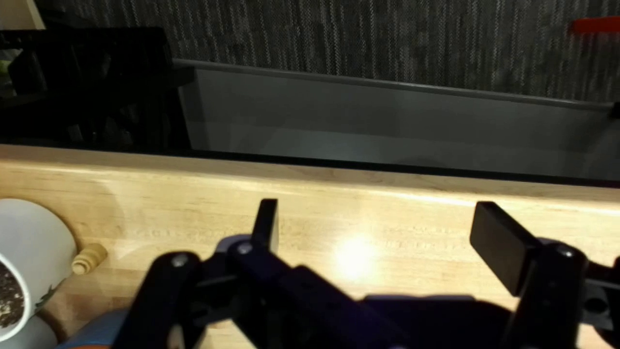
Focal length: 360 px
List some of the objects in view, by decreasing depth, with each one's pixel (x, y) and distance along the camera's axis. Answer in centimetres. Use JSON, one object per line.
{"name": "red plastic object", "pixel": [607, 20], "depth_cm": 105.0}
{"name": "small wooden peg", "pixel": [93, 254], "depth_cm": 25.9}
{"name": "white ceramic pot", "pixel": [38, 248], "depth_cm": 23.2}

